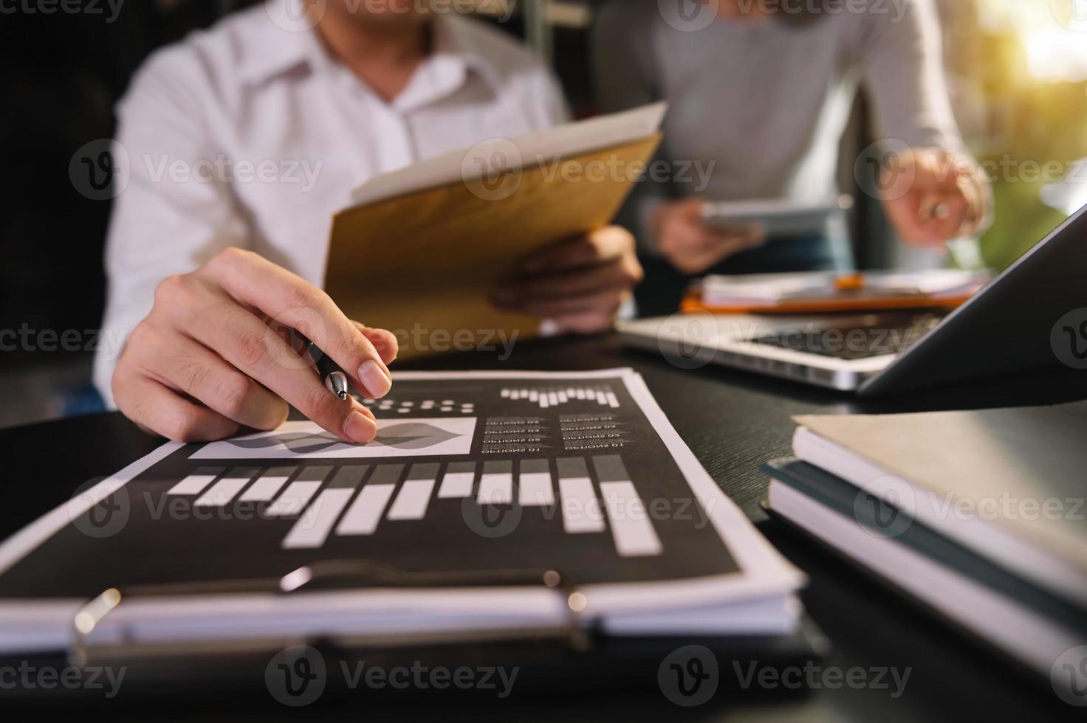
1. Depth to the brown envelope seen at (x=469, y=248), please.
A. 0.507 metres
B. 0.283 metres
A
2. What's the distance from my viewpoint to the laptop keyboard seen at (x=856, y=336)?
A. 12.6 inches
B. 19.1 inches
B
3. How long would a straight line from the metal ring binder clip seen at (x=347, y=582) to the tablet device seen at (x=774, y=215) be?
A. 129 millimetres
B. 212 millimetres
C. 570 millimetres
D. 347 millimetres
C
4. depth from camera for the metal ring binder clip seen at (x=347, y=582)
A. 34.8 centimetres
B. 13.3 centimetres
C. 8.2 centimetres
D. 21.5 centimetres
D
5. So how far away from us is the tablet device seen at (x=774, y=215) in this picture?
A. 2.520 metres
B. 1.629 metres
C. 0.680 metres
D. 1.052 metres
C
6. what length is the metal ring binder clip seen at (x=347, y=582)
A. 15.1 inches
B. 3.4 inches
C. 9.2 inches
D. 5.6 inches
D
